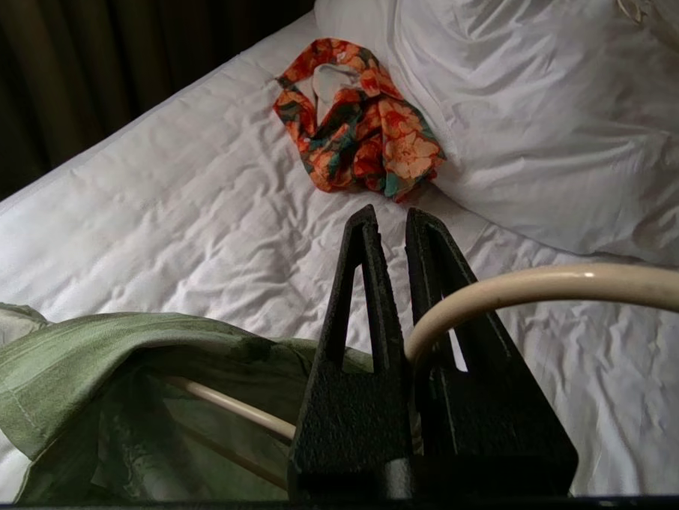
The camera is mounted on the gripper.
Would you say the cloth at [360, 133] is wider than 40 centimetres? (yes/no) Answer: no
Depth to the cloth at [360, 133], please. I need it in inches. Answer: 33.5 inches
